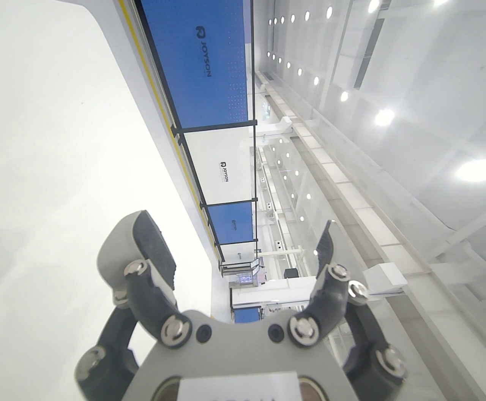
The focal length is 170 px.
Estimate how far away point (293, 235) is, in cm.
593.9
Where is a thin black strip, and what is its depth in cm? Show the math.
Position in the image: (248, 123)
Edge pixels: (176, 131), (257, 122)
Size in pixels = √((257 − 176)² + (131 − 122)²) = 81 px
Physical size ≈ 103.5 cm
Distance = focal length × physical size ÷ size in pixels = 170 × 103.5 ÷ 81 = 217.2 cm
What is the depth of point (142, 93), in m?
1.593
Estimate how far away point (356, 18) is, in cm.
337.8
